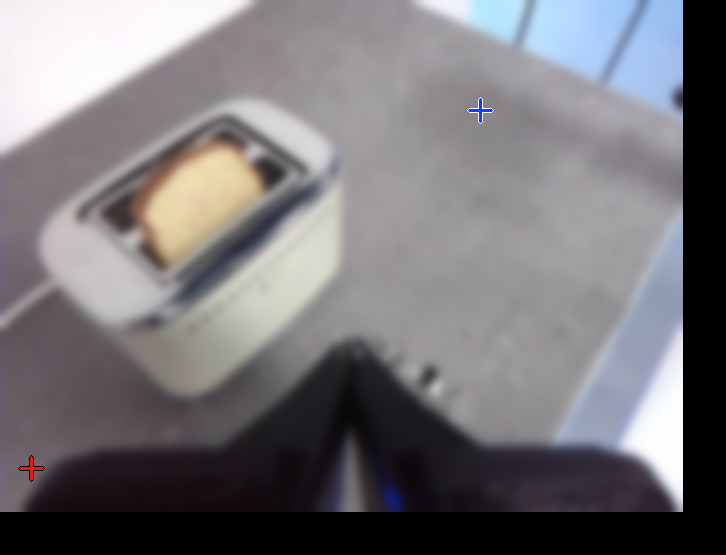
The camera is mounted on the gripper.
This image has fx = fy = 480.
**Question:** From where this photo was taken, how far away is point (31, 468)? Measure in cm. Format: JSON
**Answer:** {"value_cm": 46.6}

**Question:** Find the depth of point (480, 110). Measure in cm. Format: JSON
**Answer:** {"value_cm": 74.8}

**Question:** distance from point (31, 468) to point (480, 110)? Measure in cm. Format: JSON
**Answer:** {"value_cm": 72.3}

